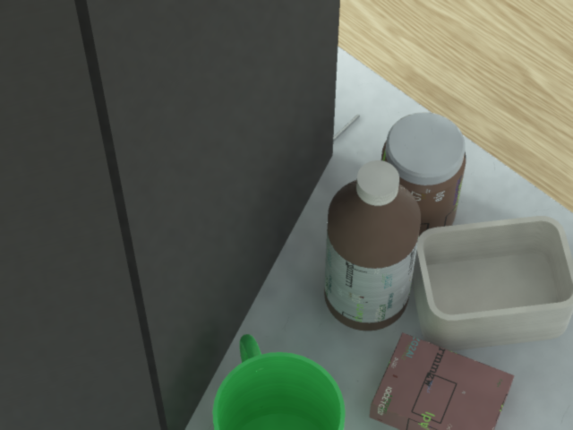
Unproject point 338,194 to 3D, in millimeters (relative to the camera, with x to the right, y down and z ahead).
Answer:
(39, -15, 1041)

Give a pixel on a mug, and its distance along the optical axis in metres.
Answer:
[277, 393], 1.052 metres

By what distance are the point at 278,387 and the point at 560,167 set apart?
4.019ft

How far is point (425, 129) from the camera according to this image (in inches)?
43.35

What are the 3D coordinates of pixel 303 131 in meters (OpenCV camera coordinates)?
(0.013, -0.064, 1.079)

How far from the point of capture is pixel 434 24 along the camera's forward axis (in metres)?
2.32

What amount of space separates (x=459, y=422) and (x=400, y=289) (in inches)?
4.34

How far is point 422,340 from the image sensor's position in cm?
109.1

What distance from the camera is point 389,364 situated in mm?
1081

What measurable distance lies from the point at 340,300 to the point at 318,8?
24.1cm

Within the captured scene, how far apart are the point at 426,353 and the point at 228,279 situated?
0.558 ft

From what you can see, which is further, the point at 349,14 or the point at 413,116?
the point at 349,14

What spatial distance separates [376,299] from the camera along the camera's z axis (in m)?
1.08

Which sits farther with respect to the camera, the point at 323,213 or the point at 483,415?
the point at 323,213

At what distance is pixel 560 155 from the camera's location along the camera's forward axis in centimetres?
218.3

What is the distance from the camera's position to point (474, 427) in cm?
105.4

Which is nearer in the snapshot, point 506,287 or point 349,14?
point 506,287

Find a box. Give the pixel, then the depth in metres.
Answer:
[438, 390], 1.070 metres

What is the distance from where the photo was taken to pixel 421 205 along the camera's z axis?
3.644 feet
